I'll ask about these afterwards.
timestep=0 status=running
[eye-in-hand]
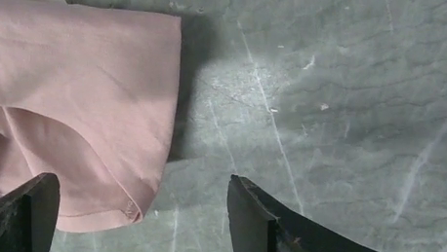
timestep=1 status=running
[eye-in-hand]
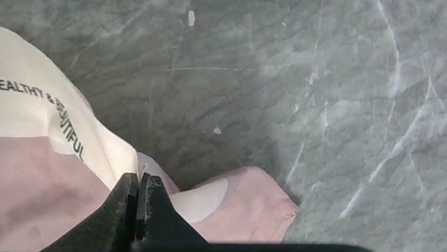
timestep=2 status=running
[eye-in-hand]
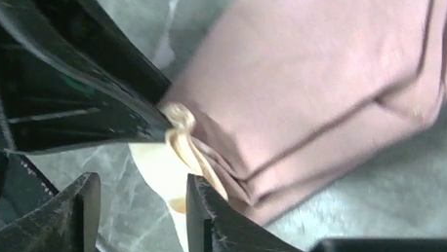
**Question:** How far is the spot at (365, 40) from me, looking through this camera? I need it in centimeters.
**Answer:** 16.9

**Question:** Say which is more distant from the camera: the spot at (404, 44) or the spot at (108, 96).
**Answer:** spot at (108, 96)

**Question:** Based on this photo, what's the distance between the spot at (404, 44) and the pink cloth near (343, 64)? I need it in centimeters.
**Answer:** 2.2

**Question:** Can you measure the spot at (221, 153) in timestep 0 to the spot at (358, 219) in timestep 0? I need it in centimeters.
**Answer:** 6.1

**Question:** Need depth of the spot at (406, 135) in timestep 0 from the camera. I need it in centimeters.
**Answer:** 15.5

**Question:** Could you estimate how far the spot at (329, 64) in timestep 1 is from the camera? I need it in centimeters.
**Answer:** 24.7

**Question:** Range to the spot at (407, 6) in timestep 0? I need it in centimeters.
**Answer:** 13.5

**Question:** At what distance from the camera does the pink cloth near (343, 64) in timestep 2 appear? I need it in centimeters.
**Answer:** 17.4

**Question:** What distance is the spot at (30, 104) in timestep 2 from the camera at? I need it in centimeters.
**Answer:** 18.7

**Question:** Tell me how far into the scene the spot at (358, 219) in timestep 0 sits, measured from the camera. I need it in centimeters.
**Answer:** 17.9

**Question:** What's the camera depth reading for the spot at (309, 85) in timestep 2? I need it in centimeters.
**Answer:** 18.3

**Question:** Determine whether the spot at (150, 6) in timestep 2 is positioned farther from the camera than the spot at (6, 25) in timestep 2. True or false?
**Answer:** True.

